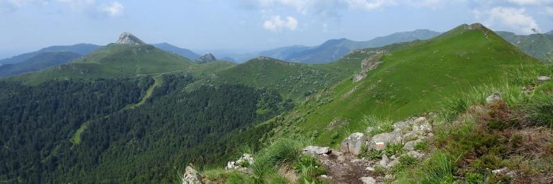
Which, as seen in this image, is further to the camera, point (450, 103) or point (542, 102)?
point (450, 103)

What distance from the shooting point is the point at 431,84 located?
203ft

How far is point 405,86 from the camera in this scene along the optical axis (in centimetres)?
6719

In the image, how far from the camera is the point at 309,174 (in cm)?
932

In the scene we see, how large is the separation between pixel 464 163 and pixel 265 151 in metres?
6.16

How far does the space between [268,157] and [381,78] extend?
70.4 metres

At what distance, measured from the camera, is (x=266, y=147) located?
1177cm

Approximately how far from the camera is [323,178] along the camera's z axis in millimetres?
9336

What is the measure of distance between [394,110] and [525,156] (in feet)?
176

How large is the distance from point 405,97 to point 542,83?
5474 centimetres

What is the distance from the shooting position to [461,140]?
26.1ft

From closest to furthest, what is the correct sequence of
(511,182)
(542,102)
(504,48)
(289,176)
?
(511,182)
(542,102)
(289,176)
(504,48)

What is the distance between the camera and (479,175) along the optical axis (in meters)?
6.83

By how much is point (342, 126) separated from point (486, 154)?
188 feet

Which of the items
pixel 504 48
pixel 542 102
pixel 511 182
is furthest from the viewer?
pixel 504 48

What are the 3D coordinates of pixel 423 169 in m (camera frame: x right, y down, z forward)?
(3.83, 2.03, 7.98)

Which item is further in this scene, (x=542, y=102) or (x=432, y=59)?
(x=432, y=59)

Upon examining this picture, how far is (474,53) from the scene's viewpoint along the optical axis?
69875 mm

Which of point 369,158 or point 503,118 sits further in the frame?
point 369,158

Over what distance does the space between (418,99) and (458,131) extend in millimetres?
53015

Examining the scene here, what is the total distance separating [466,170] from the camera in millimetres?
7301

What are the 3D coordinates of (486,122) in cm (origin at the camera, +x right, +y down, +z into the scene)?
(581, 83, 845)

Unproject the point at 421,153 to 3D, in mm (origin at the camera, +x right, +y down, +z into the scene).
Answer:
(4525, 1928, 9523)
